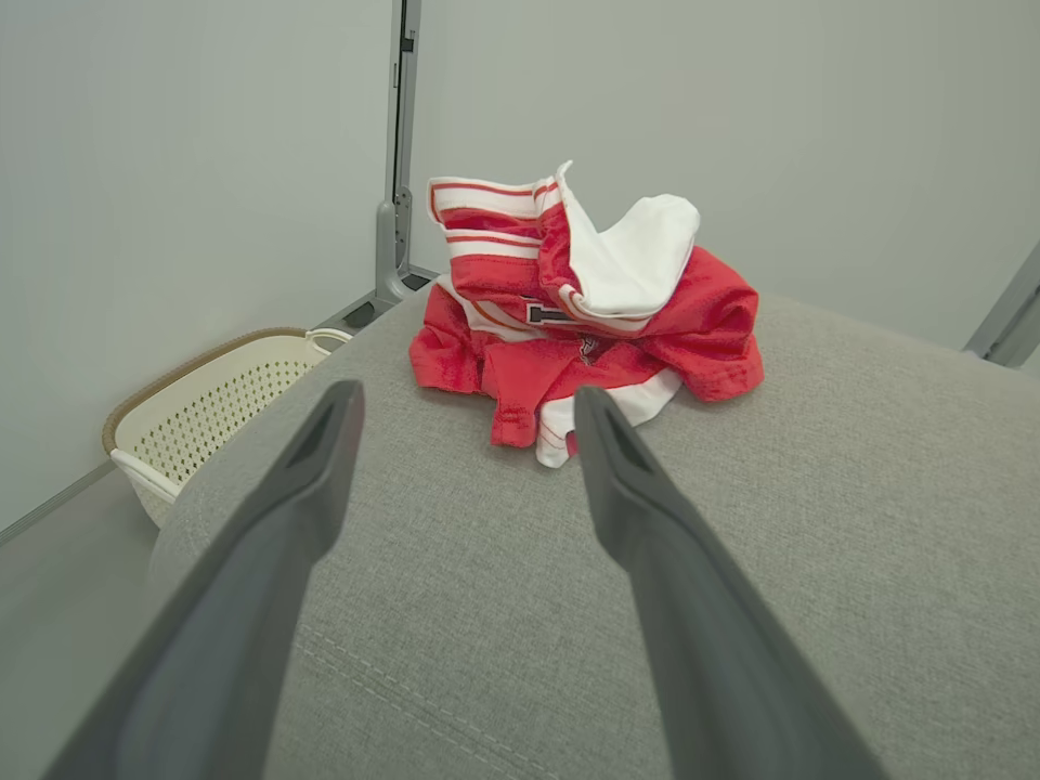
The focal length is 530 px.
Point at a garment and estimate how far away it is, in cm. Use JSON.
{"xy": [570, 307], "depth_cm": 27.2}
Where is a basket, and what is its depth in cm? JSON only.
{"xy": [176, 420], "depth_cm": 64.0}
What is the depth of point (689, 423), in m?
0.322
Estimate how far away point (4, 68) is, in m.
0.394
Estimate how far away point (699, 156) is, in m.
0.796
